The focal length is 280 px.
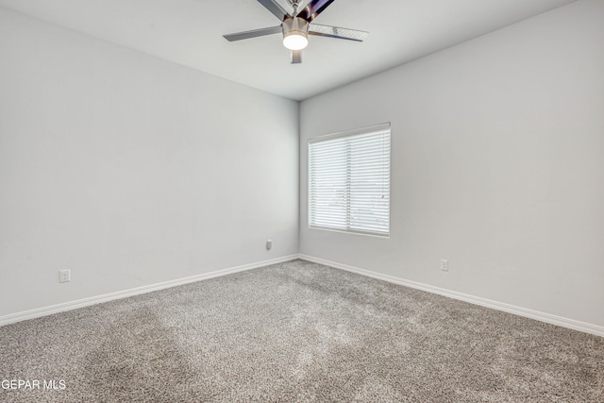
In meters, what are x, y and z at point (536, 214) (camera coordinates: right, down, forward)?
(2.09, 0.12, 2.47)

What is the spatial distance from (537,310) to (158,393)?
3.04 metres

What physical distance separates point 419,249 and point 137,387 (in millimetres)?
2895

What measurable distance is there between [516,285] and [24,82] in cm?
479

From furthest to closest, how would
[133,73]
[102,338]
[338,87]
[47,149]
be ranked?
[338,87] → [133,73] → [47,149] → [102,338]

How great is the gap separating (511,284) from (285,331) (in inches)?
84.5

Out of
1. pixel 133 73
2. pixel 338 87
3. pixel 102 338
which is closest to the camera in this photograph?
pixel 102 338

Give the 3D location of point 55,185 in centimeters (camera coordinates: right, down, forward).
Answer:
(-230, -15, 259)

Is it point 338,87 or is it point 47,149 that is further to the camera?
point 338,87

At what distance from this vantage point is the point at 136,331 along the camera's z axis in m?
2.24

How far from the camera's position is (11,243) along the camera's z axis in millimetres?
2396

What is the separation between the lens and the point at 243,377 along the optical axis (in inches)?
66.1

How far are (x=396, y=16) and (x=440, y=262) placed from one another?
2489mm

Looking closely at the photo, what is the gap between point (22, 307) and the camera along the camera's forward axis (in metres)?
2.45

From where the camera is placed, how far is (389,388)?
1583mm

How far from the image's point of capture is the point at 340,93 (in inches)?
160

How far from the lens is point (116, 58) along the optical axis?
2906mm

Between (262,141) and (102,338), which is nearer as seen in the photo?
(102,338)

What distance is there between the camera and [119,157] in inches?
116

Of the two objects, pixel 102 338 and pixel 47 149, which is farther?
pixel 47 149

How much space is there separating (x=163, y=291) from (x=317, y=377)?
2.26 metres

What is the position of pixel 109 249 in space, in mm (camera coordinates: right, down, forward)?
(-2002, 502, 2900)

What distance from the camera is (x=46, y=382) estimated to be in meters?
1.63
